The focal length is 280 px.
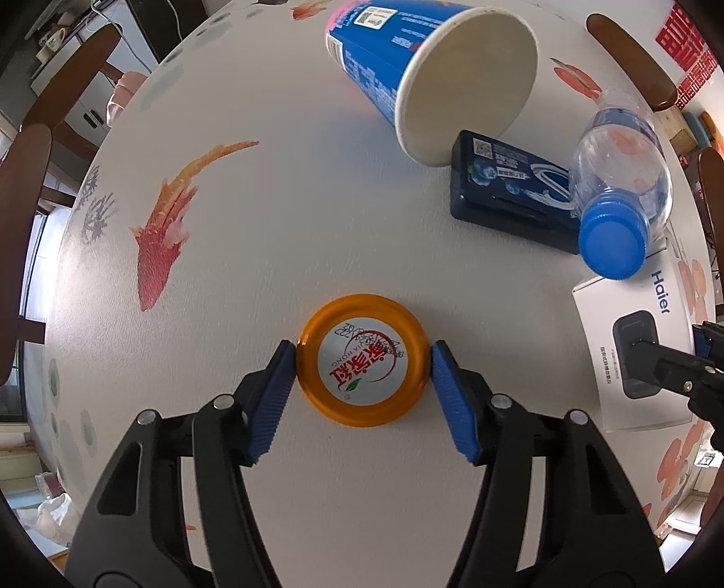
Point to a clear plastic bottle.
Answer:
(624,180)

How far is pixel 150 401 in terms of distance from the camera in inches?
4.59

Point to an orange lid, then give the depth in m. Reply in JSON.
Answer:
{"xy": [362, 366], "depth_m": 0.109}

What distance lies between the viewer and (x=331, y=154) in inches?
5.97

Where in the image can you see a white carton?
[606, 320]

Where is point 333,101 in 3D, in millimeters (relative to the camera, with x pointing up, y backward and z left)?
(128, -163, 22)

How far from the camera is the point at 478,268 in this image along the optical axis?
0.138 meters

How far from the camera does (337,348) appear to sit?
0.111m

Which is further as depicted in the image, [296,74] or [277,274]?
[296,74]

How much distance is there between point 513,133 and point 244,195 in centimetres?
19.2

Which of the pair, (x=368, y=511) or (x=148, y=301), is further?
(x=148, y=301)

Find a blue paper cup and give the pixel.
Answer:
(435,76)

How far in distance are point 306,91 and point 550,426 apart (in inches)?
9.21

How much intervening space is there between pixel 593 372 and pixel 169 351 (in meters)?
0.254

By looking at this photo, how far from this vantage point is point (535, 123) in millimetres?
168

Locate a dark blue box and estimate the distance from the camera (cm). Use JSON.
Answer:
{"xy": [506, 190], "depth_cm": 12.4}

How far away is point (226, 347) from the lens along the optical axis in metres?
0.126

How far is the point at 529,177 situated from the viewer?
0.414ft

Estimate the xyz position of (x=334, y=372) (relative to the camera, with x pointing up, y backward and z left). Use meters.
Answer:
(-0.035, -0.108, 0.012)

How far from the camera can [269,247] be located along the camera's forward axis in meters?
0.138

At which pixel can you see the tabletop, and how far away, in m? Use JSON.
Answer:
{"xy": [280, 234], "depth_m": 0.139}

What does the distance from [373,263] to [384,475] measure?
107 mm

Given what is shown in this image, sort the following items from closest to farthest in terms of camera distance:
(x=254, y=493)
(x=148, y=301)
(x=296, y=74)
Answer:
(x=254, y=493)
(x=148, y=301)
(x=296, y=74)
